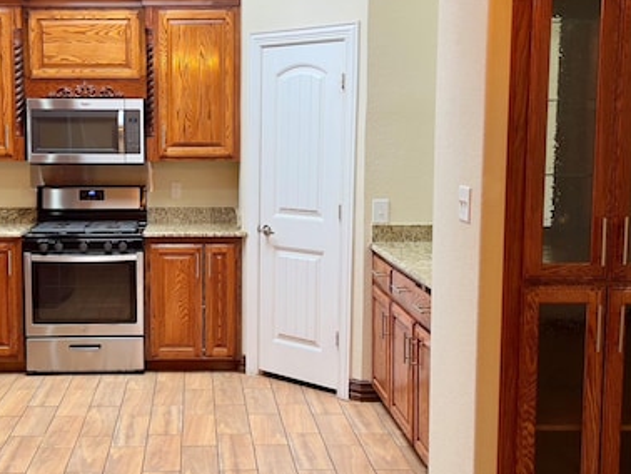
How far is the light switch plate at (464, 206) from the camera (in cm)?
269.1
